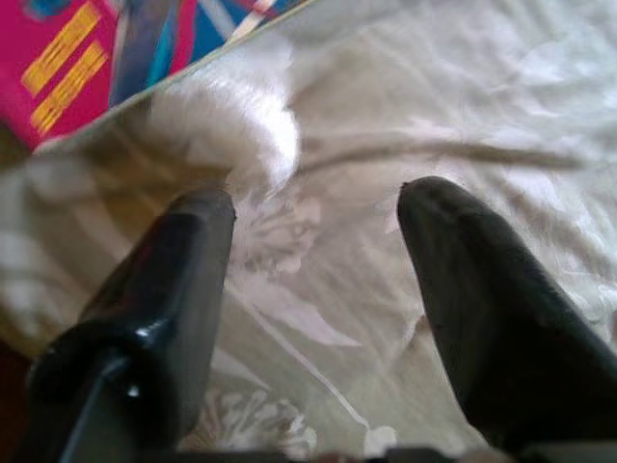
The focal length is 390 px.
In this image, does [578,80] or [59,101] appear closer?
[59,101]

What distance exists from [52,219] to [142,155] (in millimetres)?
45

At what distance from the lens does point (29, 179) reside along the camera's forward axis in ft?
0.451

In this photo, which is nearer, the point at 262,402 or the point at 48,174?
the point at 48,174

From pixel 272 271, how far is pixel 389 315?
0.066m

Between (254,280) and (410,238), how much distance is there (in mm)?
86

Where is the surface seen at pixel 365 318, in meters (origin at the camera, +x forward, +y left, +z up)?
(0.187, -0.028, -0.043)

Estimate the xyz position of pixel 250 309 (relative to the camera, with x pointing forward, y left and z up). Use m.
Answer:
(0.170, 0.025, -0.035)

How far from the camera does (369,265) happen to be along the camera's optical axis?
0.179 m

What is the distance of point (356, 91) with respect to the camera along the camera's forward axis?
0.156 m

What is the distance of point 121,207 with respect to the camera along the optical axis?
0.481 ft

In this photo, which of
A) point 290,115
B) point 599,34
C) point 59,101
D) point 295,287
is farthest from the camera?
point 599,34

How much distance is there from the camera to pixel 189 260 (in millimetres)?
64

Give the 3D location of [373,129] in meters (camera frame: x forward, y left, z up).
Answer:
(0.162, -0.028, 0.042)

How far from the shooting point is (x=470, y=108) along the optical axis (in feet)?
0.587

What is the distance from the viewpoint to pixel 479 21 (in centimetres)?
17.4

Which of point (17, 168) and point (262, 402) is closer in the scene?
point (17, 168)

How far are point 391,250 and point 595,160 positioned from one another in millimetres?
137

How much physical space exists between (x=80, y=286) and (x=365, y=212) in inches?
4.85

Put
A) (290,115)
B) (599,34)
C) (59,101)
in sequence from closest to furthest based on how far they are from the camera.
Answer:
1. (59,101)
2. (290,115)
3. (599,34)

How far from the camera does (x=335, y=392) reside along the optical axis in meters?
0.196

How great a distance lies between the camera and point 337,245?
17.1 cm

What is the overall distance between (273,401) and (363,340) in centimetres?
5.3
